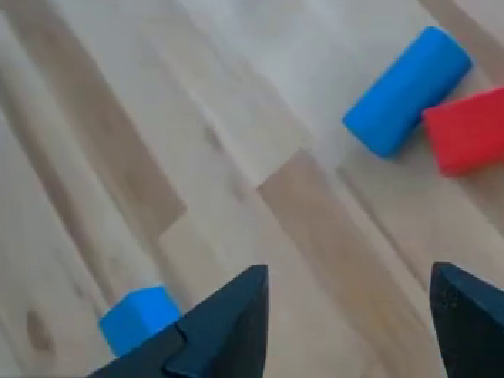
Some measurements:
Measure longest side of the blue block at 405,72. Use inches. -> 2.5 inches
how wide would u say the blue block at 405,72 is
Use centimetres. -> 2.6 centimetres
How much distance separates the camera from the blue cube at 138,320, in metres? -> 0.265 metres
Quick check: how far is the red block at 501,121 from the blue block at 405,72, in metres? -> 0.050 metres
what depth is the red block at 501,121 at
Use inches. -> 7.9 inches
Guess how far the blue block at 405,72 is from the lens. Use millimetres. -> 220 millimetres
